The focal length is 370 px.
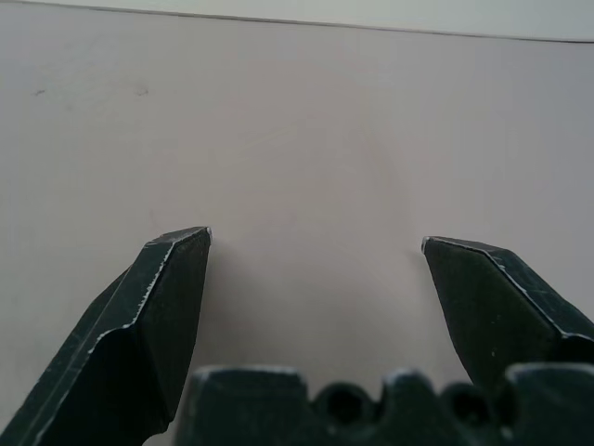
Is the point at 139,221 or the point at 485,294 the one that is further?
the point at 139,221

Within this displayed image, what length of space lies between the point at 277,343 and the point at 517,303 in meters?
0.055

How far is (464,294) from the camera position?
0.266 ft

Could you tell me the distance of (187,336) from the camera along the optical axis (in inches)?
3.05

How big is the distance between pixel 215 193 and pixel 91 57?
80mm

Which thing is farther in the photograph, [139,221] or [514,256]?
[139,221]

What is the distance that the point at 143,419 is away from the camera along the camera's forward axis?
0.062m

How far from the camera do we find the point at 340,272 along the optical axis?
108mm

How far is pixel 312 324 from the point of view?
97mm

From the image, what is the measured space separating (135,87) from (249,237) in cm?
7.6

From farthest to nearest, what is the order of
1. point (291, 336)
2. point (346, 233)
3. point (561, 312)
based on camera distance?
point (346, 233), point (291, 336), point (561, 312)

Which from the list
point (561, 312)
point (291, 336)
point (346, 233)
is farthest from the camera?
point (346, 233)

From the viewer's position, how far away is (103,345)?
0.182 feet

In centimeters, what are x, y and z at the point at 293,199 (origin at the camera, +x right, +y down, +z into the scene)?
(0.1, -0.8, 12.1)

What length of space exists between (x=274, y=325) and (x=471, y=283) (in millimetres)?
49

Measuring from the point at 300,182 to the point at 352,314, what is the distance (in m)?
0.047

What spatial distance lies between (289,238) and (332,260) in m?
0.015

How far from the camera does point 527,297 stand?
63 millimetres

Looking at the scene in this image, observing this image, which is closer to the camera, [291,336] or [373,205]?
[291,336]

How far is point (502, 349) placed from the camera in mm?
68

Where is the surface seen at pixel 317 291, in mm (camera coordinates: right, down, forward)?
(7, 19, 104)

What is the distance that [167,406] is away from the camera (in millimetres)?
65

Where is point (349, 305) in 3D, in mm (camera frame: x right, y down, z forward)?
(16, 23, 102)
